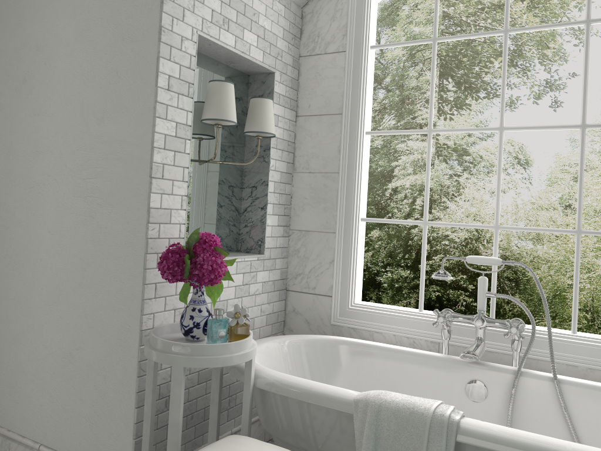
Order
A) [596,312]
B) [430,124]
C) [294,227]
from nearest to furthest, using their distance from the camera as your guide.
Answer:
1. [430,124]
2. [294,227]
3. [596,312]

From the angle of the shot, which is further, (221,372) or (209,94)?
(209,94)

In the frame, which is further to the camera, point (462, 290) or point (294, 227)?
point (462, 290)

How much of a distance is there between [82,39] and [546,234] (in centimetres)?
657

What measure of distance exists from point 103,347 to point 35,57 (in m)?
1.55

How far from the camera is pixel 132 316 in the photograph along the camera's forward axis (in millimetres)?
2296

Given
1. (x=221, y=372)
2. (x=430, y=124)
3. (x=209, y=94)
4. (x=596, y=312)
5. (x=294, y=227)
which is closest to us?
(x=221, y=372)

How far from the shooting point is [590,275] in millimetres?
6919

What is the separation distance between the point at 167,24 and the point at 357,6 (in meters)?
1.32

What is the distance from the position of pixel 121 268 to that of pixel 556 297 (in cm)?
649

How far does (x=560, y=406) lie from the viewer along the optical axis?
226 cm

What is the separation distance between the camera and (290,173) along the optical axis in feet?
10.9

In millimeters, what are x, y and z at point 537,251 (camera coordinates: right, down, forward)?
(3302, 669, 7251)

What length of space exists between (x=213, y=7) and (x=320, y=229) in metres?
1.41

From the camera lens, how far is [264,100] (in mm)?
2880

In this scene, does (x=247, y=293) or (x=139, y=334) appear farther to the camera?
(x=247, y=293)

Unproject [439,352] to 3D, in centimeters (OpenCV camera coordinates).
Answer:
(76, 81, 282)

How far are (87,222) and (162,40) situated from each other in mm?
921

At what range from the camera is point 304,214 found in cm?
327

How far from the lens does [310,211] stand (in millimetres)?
3255

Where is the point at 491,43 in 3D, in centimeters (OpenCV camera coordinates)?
(283, -236, 769)

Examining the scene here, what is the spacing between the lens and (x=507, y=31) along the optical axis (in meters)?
2.75

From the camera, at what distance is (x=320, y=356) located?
276cm
